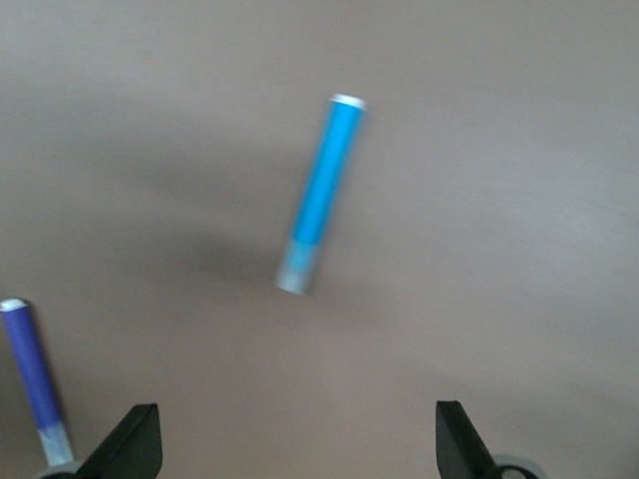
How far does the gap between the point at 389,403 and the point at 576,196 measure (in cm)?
18.7

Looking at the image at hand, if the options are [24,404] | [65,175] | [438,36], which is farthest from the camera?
[24,404]

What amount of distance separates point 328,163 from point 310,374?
0.482 feet

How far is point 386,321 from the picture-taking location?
0.319 m

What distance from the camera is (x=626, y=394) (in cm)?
31.2

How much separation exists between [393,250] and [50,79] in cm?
25.9

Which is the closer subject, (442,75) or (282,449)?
(442,75)

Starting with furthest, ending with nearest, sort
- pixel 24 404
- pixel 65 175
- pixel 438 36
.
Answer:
pixel 24 404 > pixel 65 175 > pixel 438 36

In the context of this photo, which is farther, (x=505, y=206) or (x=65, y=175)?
(x=65, y=175)

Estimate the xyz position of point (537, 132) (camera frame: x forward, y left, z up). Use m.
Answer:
(0.294, -0.139, 0.068)

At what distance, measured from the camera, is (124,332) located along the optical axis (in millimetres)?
337

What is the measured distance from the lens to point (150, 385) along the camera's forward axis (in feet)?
1.120

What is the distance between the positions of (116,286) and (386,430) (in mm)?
217

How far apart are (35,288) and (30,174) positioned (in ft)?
0.266

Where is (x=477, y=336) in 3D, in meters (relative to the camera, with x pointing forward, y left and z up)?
(0.315, -0.107, -0.066)

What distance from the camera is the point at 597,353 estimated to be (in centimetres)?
31.0

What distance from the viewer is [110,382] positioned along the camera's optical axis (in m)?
0.344

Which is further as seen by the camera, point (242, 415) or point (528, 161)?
point (242, 415)

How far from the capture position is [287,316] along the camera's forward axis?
0.325 metres

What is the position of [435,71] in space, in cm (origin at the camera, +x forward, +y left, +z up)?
(29.5, -7.3, 10.6)

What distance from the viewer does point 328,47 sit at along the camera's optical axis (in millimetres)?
299

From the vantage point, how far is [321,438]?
33.5 cm

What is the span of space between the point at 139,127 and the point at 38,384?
19.6cm
